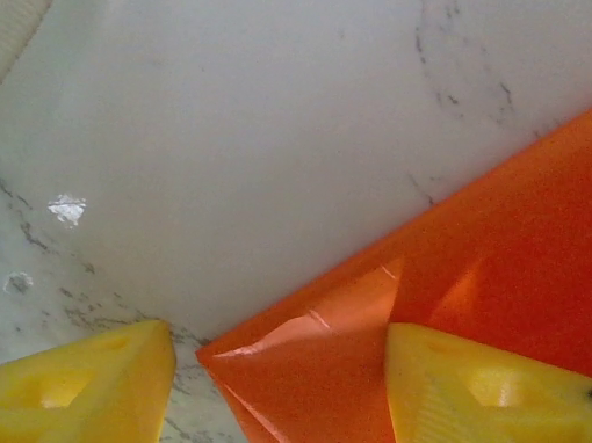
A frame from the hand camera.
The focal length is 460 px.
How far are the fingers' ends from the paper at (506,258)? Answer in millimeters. That's about 49 mm.
